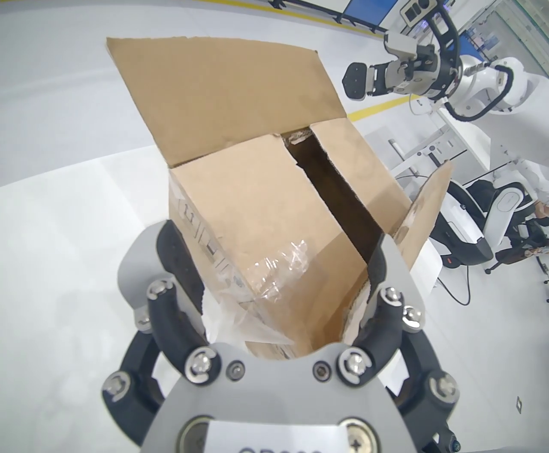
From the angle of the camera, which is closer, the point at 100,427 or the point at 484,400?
the point at 100,427

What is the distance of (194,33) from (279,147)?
6.056 ft

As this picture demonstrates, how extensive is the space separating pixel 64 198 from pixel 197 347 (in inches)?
13.20

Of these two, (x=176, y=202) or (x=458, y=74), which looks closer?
(x=176, y=202)

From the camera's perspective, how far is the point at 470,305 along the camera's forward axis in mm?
1699

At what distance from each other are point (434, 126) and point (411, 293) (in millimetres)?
4113

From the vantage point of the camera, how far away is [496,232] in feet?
4.698

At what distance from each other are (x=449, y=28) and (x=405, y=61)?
109 millimetres

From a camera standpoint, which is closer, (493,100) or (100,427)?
(100,427)

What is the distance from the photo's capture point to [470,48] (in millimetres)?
3744

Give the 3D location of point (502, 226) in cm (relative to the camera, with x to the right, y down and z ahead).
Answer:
(161.8, 0.5, 138.6)

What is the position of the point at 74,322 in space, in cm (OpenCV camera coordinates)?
(-24.0, 11.2, 22.1)

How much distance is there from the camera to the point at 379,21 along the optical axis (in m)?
3.264

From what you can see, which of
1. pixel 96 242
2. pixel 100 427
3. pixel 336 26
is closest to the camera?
pixel 100 427

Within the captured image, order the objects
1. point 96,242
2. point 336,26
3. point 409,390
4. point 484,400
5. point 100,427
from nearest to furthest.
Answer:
point 409,390, point 100,427, point 96,242, point 484,400, point 336,26

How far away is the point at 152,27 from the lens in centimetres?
123.1

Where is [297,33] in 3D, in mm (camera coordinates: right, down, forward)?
(167, -2049, 2079)

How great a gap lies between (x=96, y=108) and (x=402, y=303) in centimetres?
132.9

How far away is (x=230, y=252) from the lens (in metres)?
0.169

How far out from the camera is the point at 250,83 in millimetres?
224

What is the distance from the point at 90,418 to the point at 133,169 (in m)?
0.320

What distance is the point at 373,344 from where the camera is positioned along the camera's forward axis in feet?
0.213

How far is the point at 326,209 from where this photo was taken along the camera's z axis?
211mm
